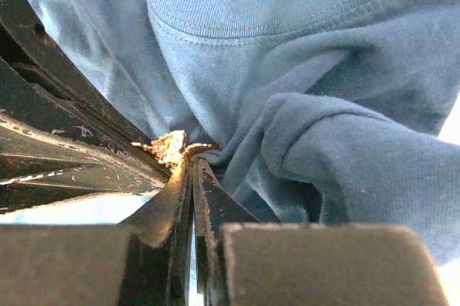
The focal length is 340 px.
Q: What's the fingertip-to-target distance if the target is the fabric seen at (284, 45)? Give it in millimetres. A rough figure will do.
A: ~64mm.
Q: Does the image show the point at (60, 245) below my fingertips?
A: Yes.
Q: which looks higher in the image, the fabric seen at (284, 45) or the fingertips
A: The fabric seen at (284, 45).
